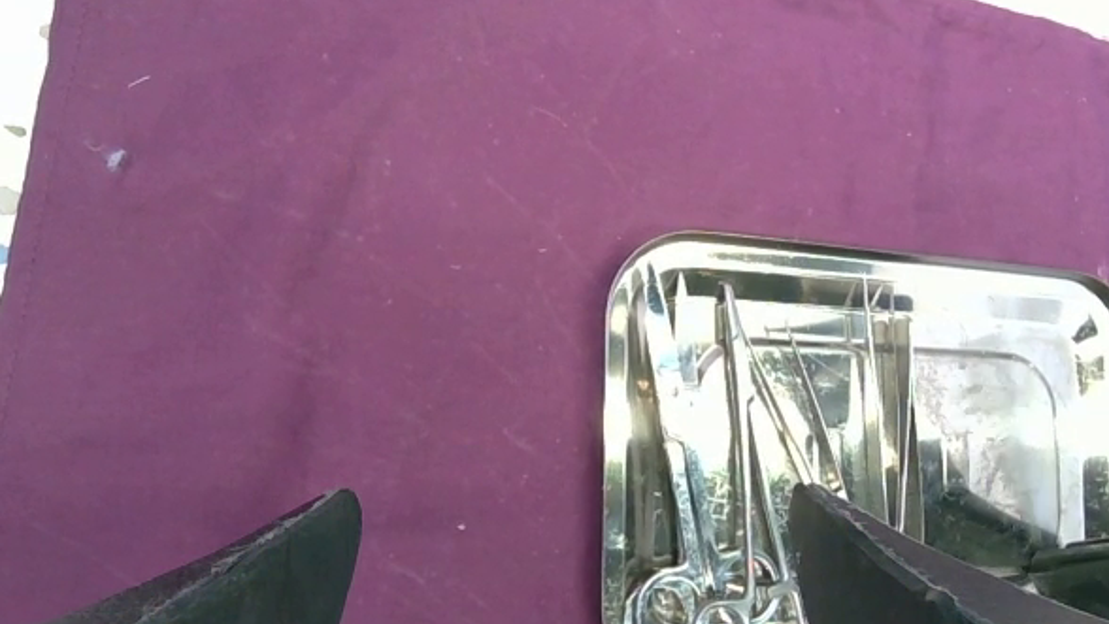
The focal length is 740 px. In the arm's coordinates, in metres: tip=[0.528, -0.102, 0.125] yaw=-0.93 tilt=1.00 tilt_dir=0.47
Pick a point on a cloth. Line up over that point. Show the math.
Cloth: at (321, 251)
Where the gripper would land: (506, 489)
Error right in the picture ≈ -0.063 m
Error up in the picture ≈ 0.077 m
Picture right, in the arm's axes = (cos(yaw), sin(yaw)) = (cos(-0.93), sin(-0.93)) = (0.598, -0.802)
Picture up, in the arm's axes = (-sin(yaw), cos(yaw)) = (0.802, 0.598)
Move = error right * picture right + error up * picture up = -0.063 * (0.598, -0.802) + 0.077 * (0.802, 0.598) = (0.024, 0.097) m
Target = tip + move = (0.528, -0.102) + (0.024, 0.097) = (0.552, -0.005) m
Distance to move = sqrt(0.024^2 + 0.097^2) = 0.100 m
Lined up before the move (within 0.02 m)? 0.100 >= 0.02, so no
